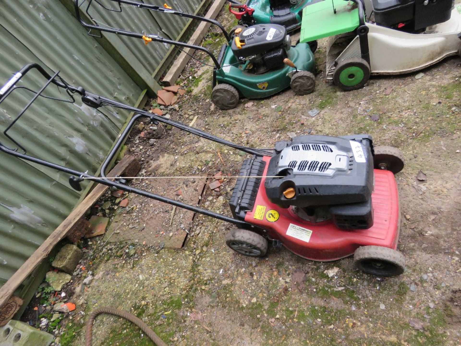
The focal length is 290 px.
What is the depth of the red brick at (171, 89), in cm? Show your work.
Opposite edges: (163, 87), (178, 90)
True span: about 22.2 cm
Span in pixels = sqrt((178 - 163)^2 + (90 - 87)^2) = 15 px
Depth = focal length * true span / span in pixels = 290 * 22.2 / 15 = 429.2 cm
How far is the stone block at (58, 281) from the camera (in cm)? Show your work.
Opposite edges: (45, 279), (71, 279)
True span: about 25.3 cm
Span in pixels = 71 - 45 = 26 px
Depth = focal length * true span / span in pixels = 290 * 25.3 / 26 = 282.2 cm
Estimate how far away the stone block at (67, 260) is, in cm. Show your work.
Opposite edges: (75, 245), (60, 271)
True span: about 29.2 cm
Span in pixels = sqrt((75 - 60)^2 + (271 - 245)^2) = 30 px
Depth = focal length * true span / span in pixels = 290 * 29.2 / 30 = 282.3 cm
